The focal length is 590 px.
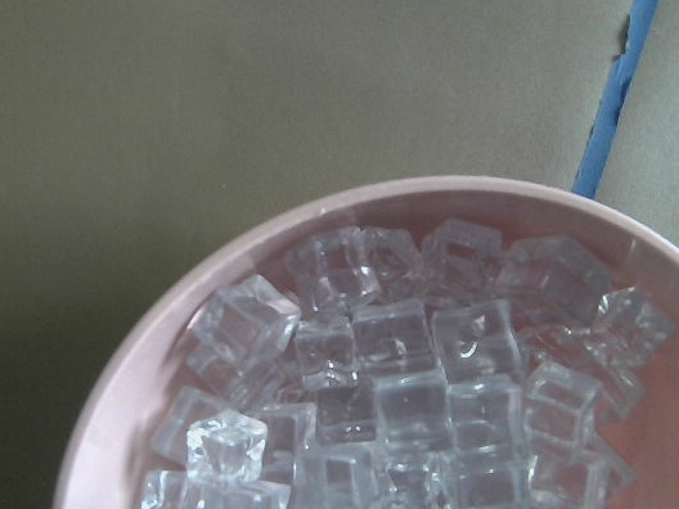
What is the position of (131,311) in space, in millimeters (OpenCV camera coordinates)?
(-85, 23, 240)

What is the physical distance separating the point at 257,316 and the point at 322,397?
0.037 meters

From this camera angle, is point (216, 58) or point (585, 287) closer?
point (585, 287)

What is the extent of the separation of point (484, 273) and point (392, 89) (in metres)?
0.090

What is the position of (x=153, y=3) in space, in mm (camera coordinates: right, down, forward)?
(-71, -97, 226)

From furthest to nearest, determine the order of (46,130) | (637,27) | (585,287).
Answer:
1. (637,27)
2. (46,130)
3. (585,287)

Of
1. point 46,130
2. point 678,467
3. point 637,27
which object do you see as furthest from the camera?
point 637,27

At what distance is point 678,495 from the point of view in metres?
0.207

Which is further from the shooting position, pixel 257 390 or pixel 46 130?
pixel 46 130

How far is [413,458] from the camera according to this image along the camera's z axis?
0.194 meters

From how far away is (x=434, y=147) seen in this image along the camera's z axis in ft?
0.803

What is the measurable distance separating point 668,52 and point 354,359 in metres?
0.186

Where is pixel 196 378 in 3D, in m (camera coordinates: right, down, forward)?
(-0.049, 0.042, 0.201)

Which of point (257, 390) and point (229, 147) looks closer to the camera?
point (257, 390)

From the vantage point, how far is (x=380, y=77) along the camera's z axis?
239 millimetres

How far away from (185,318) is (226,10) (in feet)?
0.409

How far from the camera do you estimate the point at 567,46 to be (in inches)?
9.68

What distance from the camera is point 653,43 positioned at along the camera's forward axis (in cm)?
25.0

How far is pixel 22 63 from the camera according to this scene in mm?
223

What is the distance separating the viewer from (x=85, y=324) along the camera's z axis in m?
0.238

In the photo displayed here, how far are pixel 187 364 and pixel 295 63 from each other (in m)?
0.123

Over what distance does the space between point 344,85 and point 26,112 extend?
12.4cm

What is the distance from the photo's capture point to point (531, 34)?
0.799 feet
